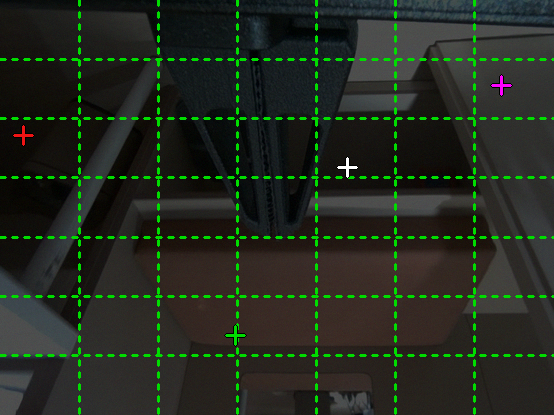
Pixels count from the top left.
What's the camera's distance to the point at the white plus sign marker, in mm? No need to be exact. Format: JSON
{"value_mm": 1101}
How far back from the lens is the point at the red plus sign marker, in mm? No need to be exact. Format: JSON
{"value_mm": 1190}
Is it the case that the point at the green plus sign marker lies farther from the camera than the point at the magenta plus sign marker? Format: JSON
{"value": true}
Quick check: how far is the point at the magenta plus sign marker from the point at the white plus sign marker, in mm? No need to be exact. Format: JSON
{"value_mm": 472}
